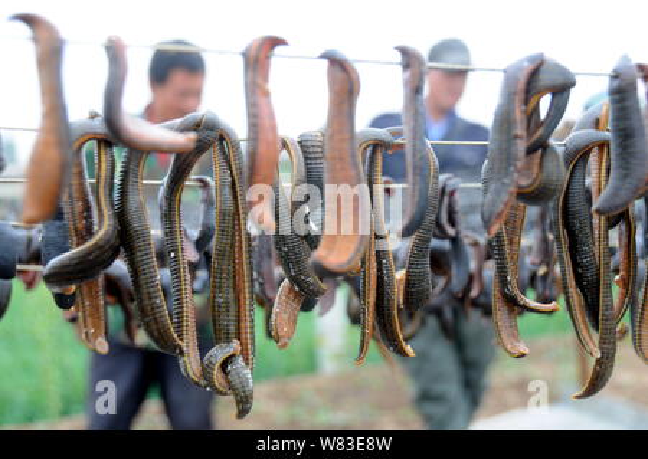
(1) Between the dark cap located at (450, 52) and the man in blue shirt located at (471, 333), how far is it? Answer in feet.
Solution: 3.4 feet
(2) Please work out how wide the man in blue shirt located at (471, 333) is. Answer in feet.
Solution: 1.4 feet
